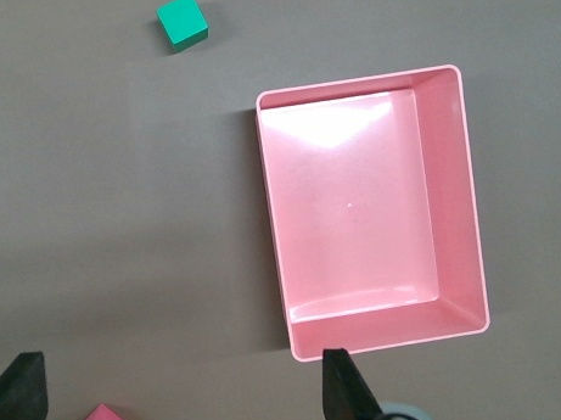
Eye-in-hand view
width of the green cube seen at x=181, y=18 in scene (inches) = 1.9
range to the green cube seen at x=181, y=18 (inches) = 22.9
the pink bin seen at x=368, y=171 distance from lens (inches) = 25.4
